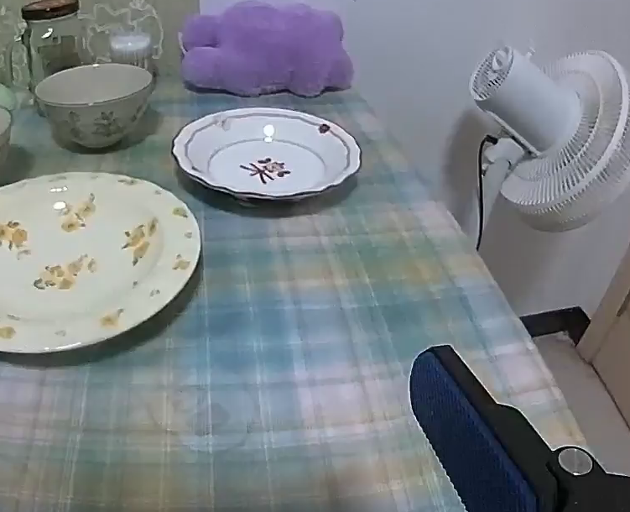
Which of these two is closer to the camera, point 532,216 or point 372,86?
point 532,216

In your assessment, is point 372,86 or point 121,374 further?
point 372,86

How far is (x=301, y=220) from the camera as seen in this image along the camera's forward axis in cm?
44.3

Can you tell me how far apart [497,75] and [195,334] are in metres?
0.55

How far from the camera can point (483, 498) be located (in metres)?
0.08

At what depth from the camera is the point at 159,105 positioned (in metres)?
0.61

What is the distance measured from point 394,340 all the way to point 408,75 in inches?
22.51

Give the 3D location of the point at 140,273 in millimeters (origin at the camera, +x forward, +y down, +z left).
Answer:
(345, 13, 120)

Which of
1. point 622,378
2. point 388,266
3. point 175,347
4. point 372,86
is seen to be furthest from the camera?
point 622,378

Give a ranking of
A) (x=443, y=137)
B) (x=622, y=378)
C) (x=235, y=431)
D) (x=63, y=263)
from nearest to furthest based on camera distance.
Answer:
(x=235, y=431) < (x=63, y=263) < (x=443, y=137) < (x=622, y=378)

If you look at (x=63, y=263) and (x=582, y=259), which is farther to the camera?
(x=582, y=259)

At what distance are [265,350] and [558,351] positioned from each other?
4.179 ft

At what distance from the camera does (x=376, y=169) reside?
0.53 metres

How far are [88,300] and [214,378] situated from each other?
0.10m

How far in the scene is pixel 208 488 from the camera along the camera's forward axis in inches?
9.76

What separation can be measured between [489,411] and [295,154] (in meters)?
0.45

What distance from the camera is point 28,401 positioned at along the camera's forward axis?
0.866ft

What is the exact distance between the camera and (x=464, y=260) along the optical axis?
42.3 cm

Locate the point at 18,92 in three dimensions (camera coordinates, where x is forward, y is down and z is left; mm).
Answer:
(615, -228, 411)

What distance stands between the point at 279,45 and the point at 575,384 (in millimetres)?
1168

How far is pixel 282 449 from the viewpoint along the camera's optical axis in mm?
273

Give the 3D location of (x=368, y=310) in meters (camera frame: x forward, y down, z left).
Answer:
(0.367, 0.038, -0.039)

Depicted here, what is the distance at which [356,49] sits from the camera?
74.7cm
